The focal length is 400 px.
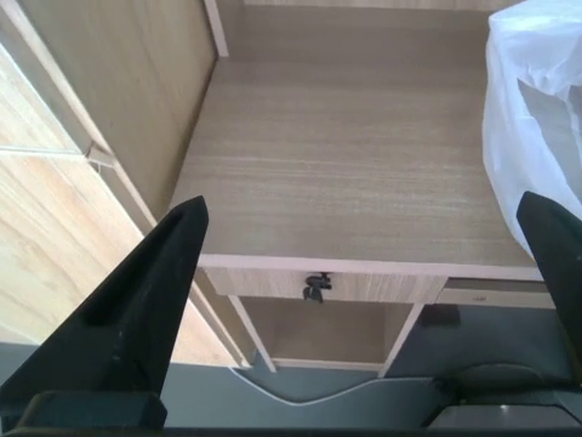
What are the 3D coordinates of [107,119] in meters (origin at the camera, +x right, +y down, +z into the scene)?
(-0.161, -0.087, 0.369)

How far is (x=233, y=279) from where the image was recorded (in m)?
0.509

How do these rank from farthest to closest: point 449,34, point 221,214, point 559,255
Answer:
point 449,34 > point 221,214 > point 559,255

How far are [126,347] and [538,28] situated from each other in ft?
1.794

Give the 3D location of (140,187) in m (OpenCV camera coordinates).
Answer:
(-0.156, -0.031, 0.431)

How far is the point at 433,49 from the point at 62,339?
64.3 centimetres

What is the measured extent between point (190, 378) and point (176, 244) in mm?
1042

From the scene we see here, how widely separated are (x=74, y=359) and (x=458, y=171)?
460mm

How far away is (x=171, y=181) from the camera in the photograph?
497 mm

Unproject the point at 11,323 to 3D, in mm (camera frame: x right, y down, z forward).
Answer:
(-568, 214, 862)

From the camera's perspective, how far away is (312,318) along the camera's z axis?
0.983m

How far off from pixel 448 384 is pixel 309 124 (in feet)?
2.659

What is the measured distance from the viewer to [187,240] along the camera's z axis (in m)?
0.116

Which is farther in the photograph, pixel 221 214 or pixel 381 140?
pixel 381 140

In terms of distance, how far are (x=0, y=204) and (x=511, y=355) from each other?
1.118m

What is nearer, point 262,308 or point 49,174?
point 49,174

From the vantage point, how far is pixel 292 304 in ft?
3.298

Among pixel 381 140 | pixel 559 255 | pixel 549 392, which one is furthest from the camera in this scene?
pixel 549 392

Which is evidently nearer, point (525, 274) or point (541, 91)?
point (525, 274)

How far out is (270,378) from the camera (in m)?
1.030

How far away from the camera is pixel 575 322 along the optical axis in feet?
0.310

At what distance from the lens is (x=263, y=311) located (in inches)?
32.76

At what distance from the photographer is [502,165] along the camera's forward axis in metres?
0.401
